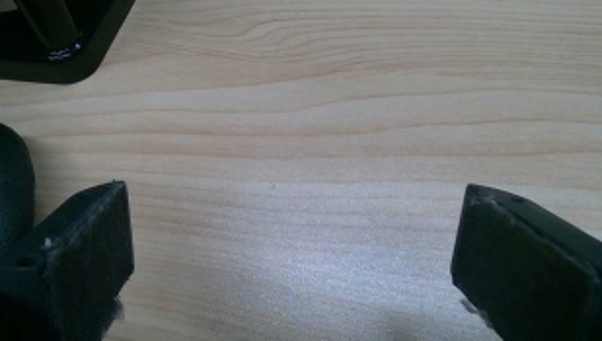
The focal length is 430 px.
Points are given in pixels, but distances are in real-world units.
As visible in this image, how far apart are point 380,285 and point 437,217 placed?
30 millimetres

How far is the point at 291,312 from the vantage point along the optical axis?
0.393 feet

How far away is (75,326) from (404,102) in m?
0.137

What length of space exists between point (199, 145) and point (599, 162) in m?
0.137

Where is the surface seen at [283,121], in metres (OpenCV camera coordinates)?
(-0.007, -0.018, 0.161)

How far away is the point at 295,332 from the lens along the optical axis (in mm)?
117

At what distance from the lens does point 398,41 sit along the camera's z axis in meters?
0.187

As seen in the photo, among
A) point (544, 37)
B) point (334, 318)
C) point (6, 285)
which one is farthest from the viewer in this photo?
point (544, 37)

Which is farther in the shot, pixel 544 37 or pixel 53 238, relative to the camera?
pixel 544 37

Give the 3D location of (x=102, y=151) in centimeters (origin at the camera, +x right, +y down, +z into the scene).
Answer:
(-7.4, -0.7, 15.1)

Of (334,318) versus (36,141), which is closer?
(334,318)

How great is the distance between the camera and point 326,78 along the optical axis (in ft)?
0.571

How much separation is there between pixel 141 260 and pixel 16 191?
0.137ft

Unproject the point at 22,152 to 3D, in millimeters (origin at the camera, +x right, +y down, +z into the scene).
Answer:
(-89, -6, 127)

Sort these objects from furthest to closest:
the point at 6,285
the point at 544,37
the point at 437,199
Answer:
the point at 544,37 > the point at 437,199 > the point at 6,285

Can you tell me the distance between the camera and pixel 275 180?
0.145 meters

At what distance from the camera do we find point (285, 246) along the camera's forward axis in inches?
5.18

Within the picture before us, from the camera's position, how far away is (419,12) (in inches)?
7.81

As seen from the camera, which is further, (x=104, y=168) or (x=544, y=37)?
(x=544, y=37)

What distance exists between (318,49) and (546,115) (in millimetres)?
90

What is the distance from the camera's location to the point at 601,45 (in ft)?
0.612

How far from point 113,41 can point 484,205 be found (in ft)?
0.554

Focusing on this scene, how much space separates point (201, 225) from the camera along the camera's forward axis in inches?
5.31
